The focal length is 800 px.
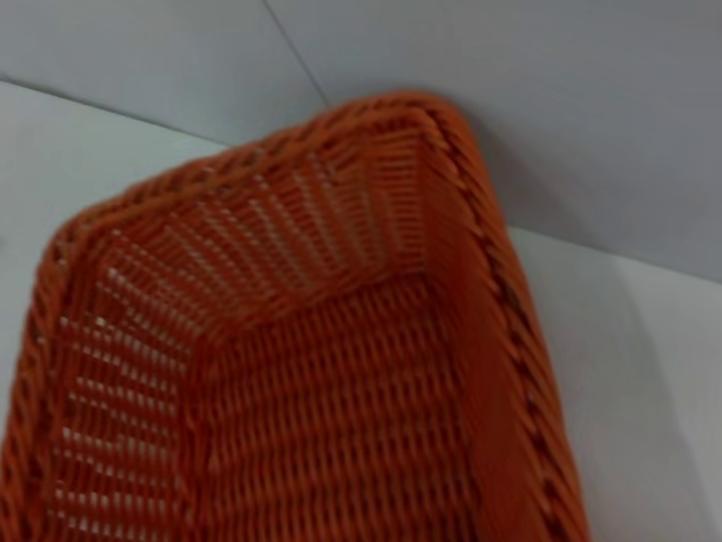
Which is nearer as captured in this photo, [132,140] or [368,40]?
[368,40]

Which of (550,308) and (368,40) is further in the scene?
(550,308)

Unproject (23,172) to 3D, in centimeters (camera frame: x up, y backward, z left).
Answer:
(7.7, -63.1, 26.4)

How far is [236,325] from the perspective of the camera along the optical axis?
0.44 metres

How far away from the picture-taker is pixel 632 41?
23.7cm

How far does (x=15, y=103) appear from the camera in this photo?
674 millimetres

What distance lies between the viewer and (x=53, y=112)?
2.118ft

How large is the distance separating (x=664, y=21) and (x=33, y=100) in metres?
0.57

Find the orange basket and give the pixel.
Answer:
(313, 213)

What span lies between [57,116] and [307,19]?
0.39 meters

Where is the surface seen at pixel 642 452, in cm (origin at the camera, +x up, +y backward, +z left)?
(-7.0, -31.6, -10.9)

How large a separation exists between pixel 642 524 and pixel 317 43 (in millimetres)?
226

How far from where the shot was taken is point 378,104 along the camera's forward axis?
32.9cm

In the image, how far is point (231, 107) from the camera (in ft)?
1.47

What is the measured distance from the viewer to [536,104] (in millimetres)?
286

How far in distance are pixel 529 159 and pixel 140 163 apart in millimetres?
325

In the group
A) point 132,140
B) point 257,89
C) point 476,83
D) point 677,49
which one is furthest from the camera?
point 132,140

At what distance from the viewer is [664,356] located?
13.06 inches
